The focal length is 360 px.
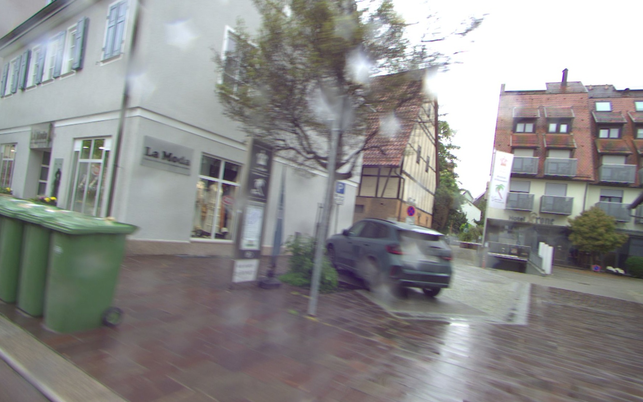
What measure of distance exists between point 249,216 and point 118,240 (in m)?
2.80

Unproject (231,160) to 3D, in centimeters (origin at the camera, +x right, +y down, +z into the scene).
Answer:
(-244, -106, 977)

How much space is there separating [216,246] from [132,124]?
3488 mm

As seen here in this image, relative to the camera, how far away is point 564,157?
28721 millimetres

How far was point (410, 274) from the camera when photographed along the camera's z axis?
24.5ft

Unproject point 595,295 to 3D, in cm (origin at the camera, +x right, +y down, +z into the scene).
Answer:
(1063, 352, 1377)

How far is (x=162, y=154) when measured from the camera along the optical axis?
8.11 meters

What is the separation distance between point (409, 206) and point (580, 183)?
17.5m

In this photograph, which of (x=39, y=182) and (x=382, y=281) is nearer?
(x=382, y=281)

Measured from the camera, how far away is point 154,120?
7967 mm

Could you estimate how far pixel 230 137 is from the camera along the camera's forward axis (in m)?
9.55

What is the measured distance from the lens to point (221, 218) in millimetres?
10862

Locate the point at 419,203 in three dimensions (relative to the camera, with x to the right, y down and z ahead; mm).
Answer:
(6532, 173, 23741)

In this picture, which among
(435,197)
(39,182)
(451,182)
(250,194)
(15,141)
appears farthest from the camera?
(451,182)

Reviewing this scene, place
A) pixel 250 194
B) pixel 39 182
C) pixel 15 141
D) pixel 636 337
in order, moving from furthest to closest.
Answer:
pixel 15 141 → pixel 39 182 → pixel 636 337 → pixel 250 194

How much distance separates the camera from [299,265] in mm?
7876

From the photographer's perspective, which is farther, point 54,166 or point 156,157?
point 54,166

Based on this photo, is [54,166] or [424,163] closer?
[54,166]

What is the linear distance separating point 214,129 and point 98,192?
3.11 meters

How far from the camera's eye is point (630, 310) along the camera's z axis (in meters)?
10.9

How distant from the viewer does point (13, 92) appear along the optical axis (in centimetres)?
1334

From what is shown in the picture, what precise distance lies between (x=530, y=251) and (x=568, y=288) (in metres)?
14.9

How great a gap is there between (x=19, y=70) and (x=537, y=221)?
108 feet
